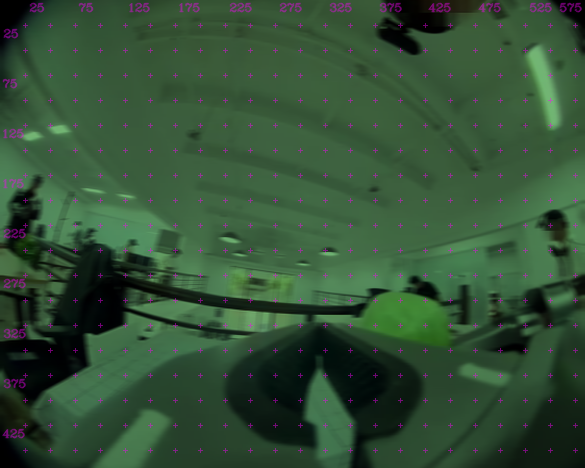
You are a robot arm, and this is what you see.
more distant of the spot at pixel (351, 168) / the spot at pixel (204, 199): The spot at pixel (204, 199).
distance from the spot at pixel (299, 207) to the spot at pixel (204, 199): 2.88 m.
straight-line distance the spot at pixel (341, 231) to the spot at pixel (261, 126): 4.15 m.
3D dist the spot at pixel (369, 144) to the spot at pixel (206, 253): 6.54 m.
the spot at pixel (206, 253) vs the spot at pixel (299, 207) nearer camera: The spot at pixel (299, 207).
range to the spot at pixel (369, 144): 2.51 m.
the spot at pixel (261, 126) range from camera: 2.57 m.
